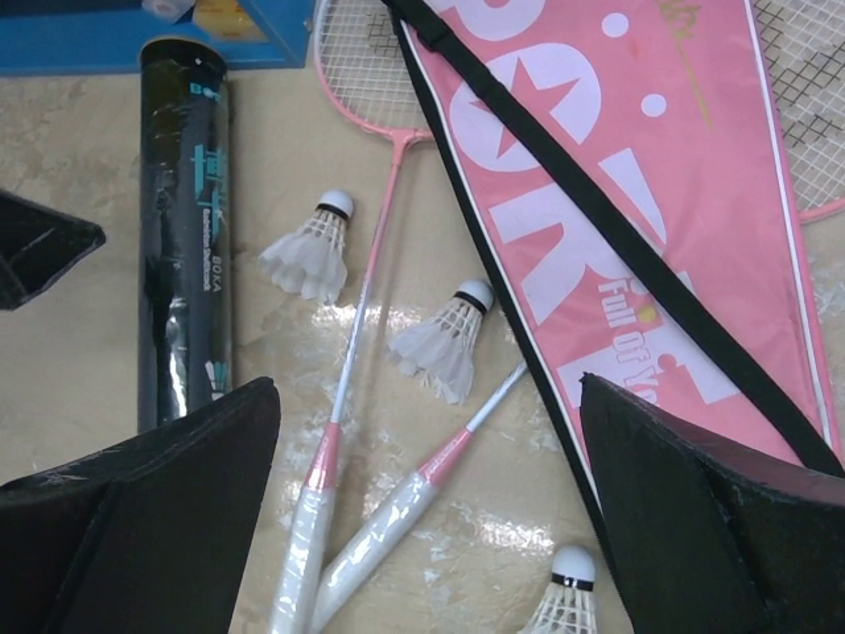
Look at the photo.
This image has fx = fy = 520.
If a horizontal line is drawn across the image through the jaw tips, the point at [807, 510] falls below it.
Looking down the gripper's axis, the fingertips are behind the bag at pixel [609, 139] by 0.232 m.
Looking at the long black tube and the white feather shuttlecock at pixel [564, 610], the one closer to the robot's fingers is the white feather shuttlecock.
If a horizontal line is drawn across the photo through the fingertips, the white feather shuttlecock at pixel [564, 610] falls below it.
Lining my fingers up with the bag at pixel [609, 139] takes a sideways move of 0.118 m right.
